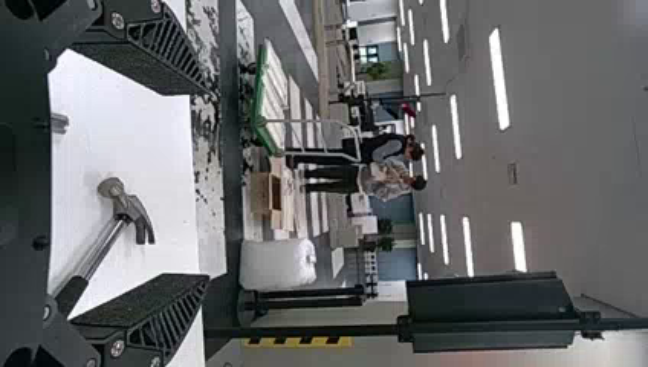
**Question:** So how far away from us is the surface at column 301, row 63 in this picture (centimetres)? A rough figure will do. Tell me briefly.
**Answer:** The z-distance from the camera to the surface at column 301, row 63 is 532 centimetres.

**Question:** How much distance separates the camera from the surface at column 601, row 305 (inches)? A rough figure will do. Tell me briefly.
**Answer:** The surface at column 601, row 305 appears at a camera distance of 97 inches.

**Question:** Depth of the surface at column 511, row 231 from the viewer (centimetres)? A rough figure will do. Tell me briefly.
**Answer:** The depth of the surface at column 511, row 231 is 422 centimetres.

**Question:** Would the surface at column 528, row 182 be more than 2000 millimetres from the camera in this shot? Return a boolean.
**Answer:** True

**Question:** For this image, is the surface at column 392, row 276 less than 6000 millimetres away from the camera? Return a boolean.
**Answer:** False

